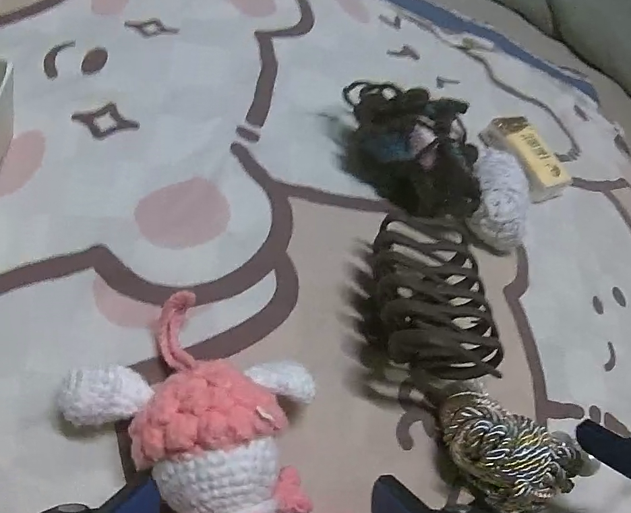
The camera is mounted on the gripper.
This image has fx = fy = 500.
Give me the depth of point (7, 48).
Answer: That's 25.5cm.
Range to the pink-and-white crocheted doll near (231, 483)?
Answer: 14.5cm from the camera.
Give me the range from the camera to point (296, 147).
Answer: 29.5cm from the camera.
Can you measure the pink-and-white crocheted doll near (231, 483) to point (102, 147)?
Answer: Roughly 18.0cm in a straight line.
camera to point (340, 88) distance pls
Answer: Somewhere near 34.6cm.
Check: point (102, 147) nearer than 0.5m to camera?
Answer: Yes.
